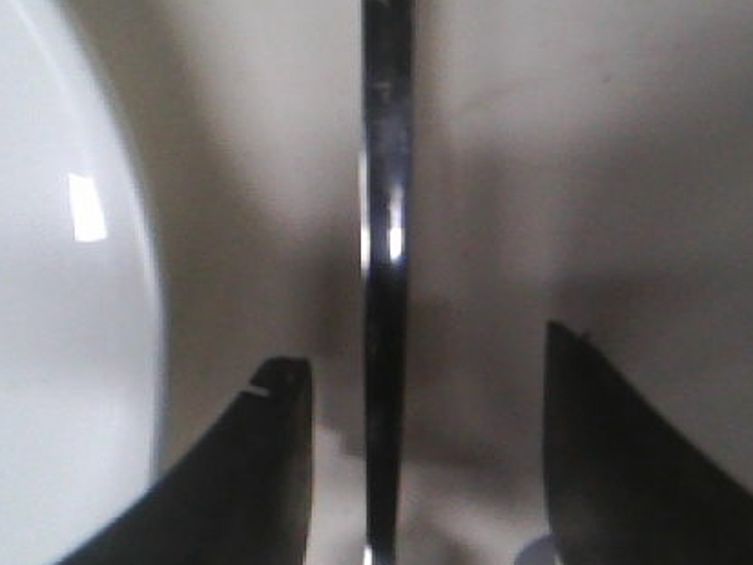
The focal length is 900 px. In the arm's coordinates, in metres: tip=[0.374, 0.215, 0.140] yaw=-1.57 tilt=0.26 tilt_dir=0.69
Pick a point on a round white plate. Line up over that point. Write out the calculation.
Round white plate: at (2, 305)
Going straight down, the gripper lands at: (455, 376)
Gap right in the image ≈ -0.067 m
Gap up in the image ≈ 0.011 m
Image right, in the arm's axes = (cos(yaw), sin(yaw)) = (cos(-1.57), sin(-1.57)) = (0.001, -1.000)
Image up, in the arm's axes = (-sin(yaw), cos(yaw)) = (1.000, 0.001)
Move = gap right × image right + gap up × image up = -0.067 × (0.001, -1.000) + 0.011 × (1.000, 0.001) = (0.011, 0.067) m
Target = tip + move = (0.374, 0.215) + (0.011, 0.067) = (0.385, 0.282) m
Length of the move = √(0.011² + 0.067²) = 0.068 m
Lined up before moving (within 0.02 m)? 0.068 ≥ 0.02, so no
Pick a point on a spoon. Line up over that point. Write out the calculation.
Spoon: at (391, 50)
Going straight down, the gripper lands at: (455, 376)
Gap right in the image ≈ -0.008 m
Gap up in the image ≈ 0.048 m
Image right, in the arm's axes = (cos(yaw), sin(yaw)) = (cos(-1.57), sin(-1.57)) = (0.001, -1.000)
Image up, in the arm's axes = (-sin(yaw), cos(yaw)) = (1.000, 0.001)
Move = gap right × image right + gap up × image up = -0.008 × (0.001, -1.000) + 0.048 × (1.000, 0.001) = (0.048, 0.008) m
Target = tip + move = (0.374, 0.215) + (0.048, 0.008) = (0.422, 0.223) m
Length of the move = √(0.048² + 0.008²) = 0.049 m
Lined up before moving (within 0.02 m)? 0.049 ≥ 0.02, so no
